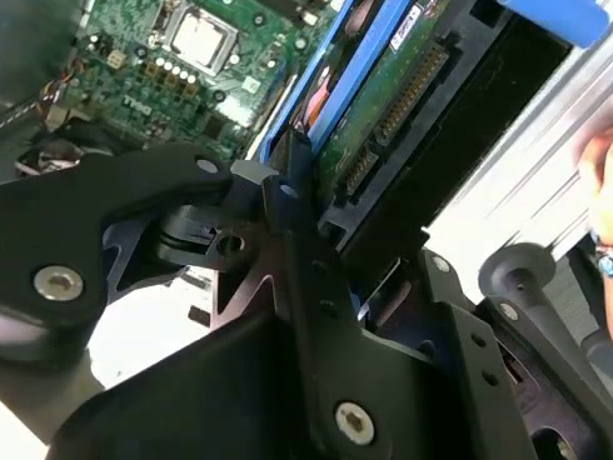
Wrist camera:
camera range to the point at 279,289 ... 8.8 cm
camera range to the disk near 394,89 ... 11.3 cm
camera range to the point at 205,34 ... 40.1 cm
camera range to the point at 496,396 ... 8.3 cm
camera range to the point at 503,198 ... 49.8 cm
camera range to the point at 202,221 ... 11.4 cm
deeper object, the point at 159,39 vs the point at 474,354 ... the point at 159,39
